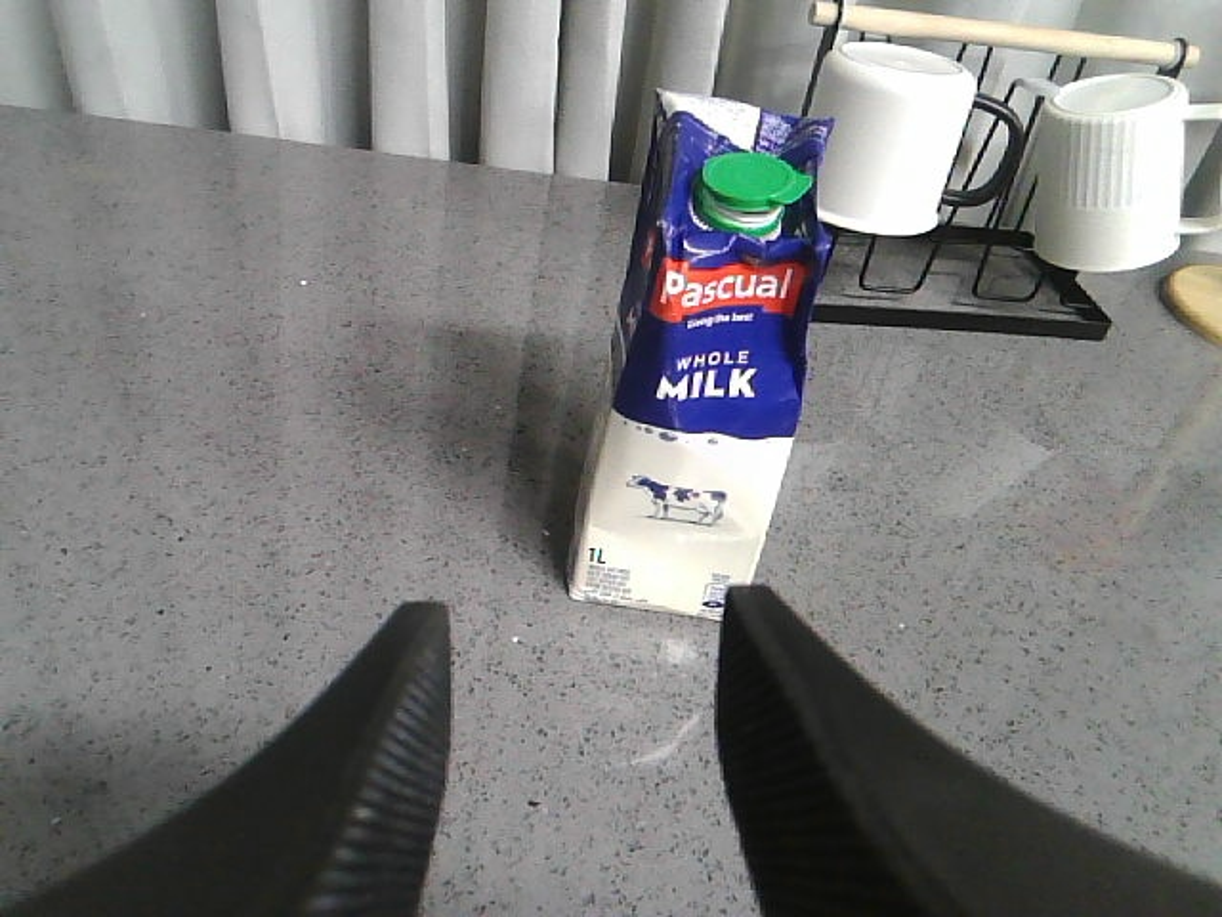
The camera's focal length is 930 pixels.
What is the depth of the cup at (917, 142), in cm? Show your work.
True size ≈ 10.6 cm
Edges: (917, 48), (917, 234)
Apparent size = 234 − 48 = 186 px
Depth = focal length × true size / apparent size = 930 × 10.6 / 186 = 53.0 cm
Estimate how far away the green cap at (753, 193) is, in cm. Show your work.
True size ≈ 3.0 cm
Edges: (700, 184), (794, 200)
Apparent size = √((794 − 700)² + (200 − 184)²) = 95 px
Depth = focal length × true size / apparent size = 930 × 3.0 / 95 = 29.4 cm
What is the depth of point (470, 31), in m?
0.706
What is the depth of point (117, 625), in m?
0.364
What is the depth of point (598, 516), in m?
0.369
